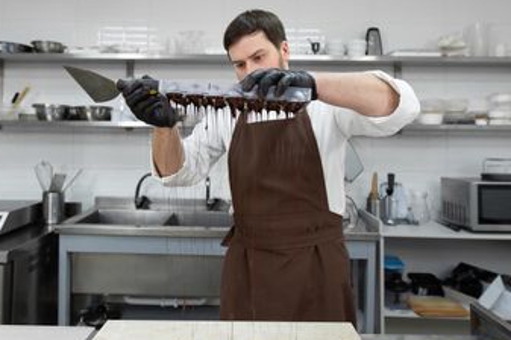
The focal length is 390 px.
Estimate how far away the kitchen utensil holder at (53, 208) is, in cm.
273.8
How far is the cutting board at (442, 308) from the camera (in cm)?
242.0
